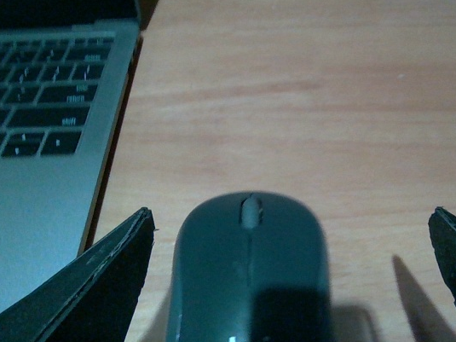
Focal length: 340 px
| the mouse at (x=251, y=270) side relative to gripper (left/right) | Left. |
